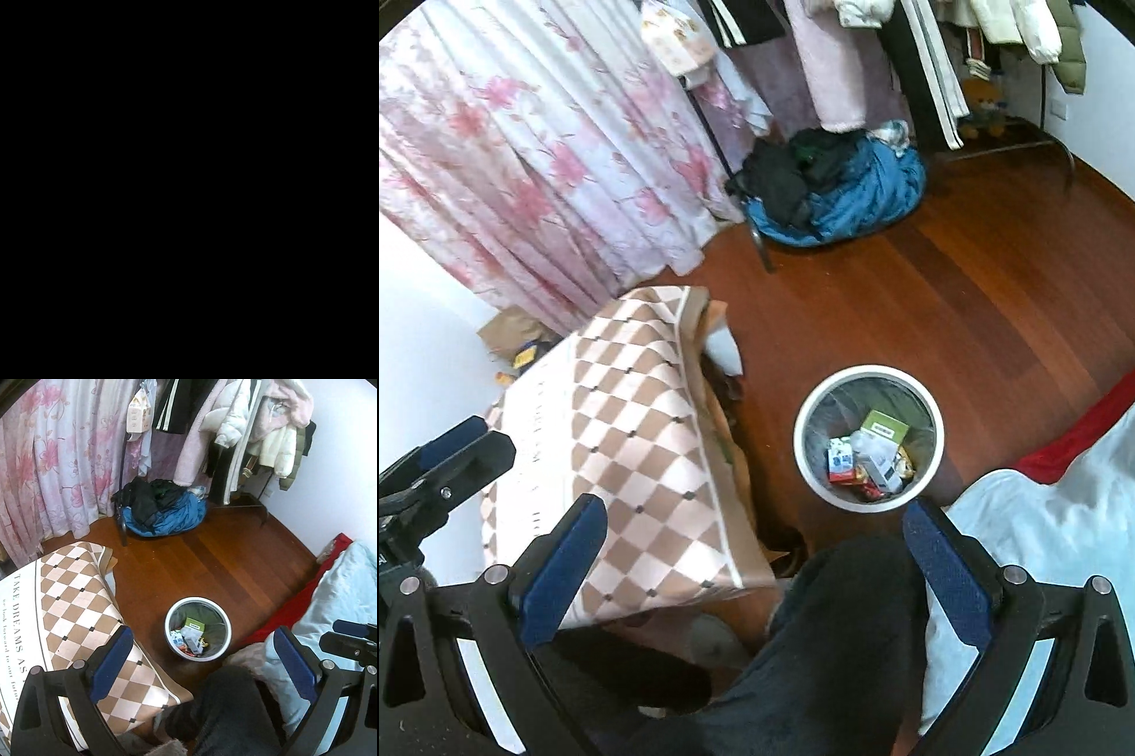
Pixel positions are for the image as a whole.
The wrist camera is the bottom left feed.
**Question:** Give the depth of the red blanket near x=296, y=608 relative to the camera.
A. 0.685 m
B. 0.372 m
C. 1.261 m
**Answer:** A. 0.685 m

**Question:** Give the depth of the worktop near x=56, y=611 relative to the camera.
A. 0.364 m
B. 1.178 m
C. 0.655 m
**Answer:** A. 0.364 m

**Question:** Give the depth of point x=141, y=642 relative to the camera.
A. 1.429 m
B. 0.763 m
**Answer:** B. 0.763 m

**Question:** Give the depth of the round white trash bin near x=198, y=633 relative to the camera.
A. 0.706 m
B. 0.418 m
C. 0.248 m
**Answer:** A. 0.706 m

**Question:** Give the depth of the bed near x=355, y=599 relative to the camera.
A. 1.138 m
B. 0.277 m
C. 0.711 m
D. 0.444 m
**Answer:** D. 0.444 m

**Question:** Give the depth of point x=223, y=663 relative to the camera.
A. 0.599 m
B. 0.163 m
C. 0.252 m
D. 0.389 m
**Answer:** A. 0.599 m

